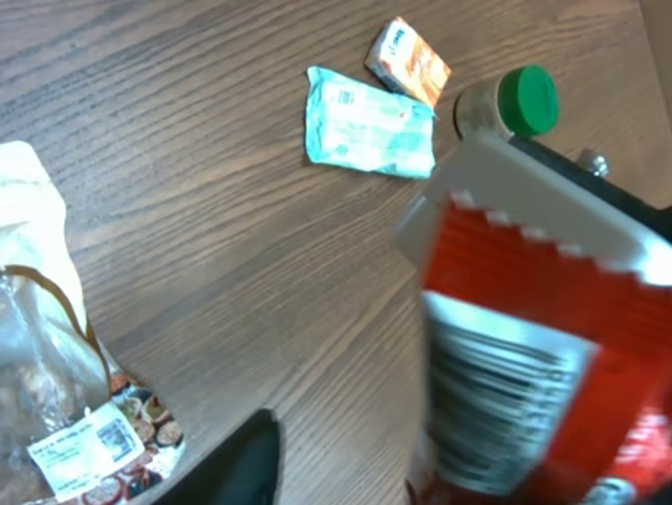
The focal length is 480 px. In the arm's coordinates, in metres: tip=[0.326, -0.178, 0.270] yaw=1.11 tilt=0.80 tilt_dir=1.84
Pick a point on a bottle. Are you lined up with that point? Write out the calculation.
Bottle: at (508, 104)
Spot straight below the gripper: (136, 329)
Gap right in the picture ≈ 0.294 m
Gap up in the picture ≈ 0.202 m
Picture right, in the arm's axes = (cos(yaw), sin(yaw)) = (cos(1.11), sin(1.11)) = (0.445, 0.896)
Picture up, in the arm's axes = (-sin(yaw), cos(yaw)) = (-0.896, 0.445)
Move = gap right × picture right + gap up × picture up = 0.294 × (0.445, 0.896) + 0.202 × (-0.896, 0.445) = (-0.050, 0.353) m
New position = tip + move = (0.326, -0.178) + (-0.050, 0.353) = (0.276, 0.175) m
Length of the move = √((-0.050)² + 0.353²) = 0.357 m
Lined up (within 0.02 m)? 0.357 ≥ 0.02, so no
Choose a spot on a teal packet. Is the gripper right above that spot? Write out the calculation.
Teal packet: at (369, 125)
Spot straight below the gripper: (136, 329)
Gap right in the picture ≈ 0.170 m
Gap up in the picture ≈ 0.168 m
Picture right, in the arm's axes = (cos(yaw), sin(yaw)) = (cos(1.11), sin(1.11)) = (0.445, 0.896)
Picture up, in the arm's axes = (-sin(yaw), cos(yaw)) = (-0.896, 0.445)
Move = gap right × picture right + gap up × picture up = 0.170 × (0.445, 0.896) + 0.168 × (-0.896, 0.445) = (-0.075, 0.227) m
New position = tip + move = (0.326, -0.178) + (-0.075, 0.227) = (0.251, 0.049) m
Length of the move = √((-0.075)² + 0.227²) = 0.239 m
Lined up (within 0.02 m)? 0.239 ≥ 0.02, so no
